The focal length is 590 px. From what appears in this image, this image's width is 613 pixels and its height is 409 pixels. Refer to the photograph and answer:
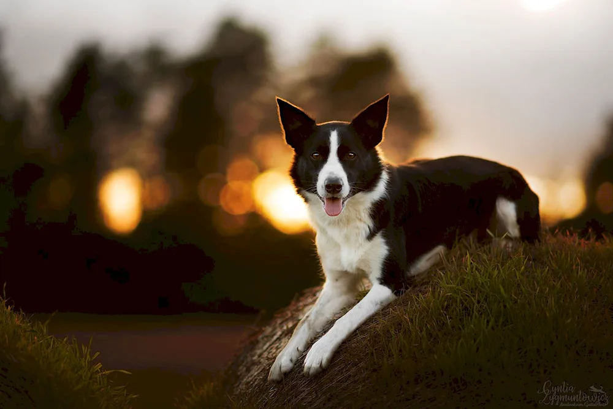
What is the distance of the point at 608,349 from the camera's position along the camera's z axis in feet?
13.4

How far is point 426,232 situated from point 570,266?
127 cm

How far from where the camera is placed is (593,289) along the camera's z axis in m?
4.77

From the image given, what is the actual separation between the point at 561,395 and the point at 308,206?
254 centimetres

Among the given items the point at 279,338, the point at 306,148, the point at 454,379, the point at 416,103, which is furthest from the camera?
the point at 416,103

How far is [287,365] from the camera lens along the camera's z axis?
199 inches

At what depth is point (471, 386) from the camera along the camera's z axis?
153 inches

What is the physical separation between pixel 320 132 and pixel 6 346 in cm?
292

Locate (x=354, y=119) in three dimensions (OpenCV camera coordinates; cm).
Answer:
(41, -73, 502)

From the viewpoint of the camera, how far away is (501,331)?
4141 mm

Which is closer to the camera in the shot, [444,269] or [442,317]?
[442,317]

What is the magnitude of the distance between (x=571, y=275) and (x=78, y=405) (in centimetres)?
403

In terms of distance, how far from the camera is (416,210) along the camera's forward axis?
551 centimetres

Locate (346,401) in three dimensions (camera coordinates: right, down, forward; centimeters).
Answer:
(29, 142, 425)

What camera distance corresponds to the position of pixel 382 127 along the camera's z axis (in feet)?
16.9

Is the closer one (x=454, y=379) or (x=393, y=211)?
(x=454, y=379)

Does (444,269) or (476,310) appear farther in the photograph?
(444,269)

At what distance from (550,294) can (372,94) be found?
11064 mm

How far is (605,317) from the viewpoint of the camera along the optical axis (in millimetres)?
4508

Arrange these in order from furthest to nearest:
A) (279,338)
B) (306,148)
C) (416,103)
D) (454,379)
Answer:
(416,103), (279,338), (306,148), (454,379)

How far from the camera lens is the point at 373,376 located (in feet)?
14.1

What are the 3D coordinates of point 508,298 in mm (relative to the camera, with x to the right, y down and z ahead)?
(1495, 699, 4355)

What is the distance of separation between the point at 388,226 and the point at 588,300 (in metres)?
1.70
